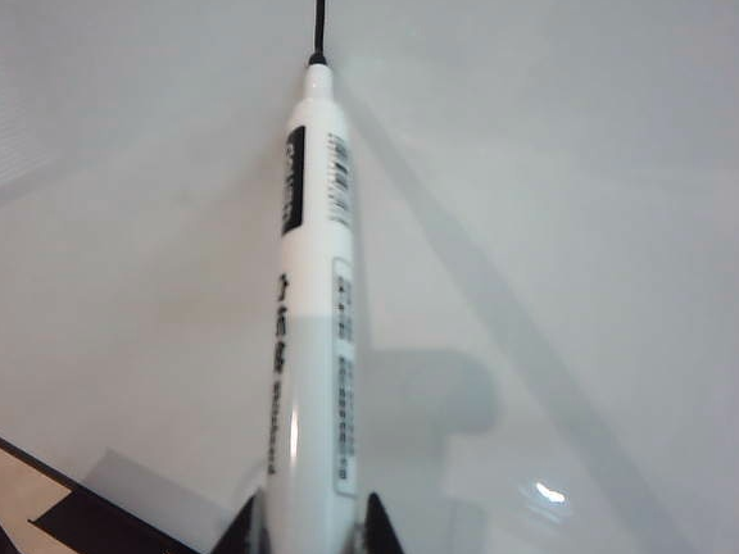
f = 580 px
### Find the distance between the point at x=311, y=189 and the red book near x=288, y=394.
No red book visible.

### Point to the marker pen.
x=316, y=308

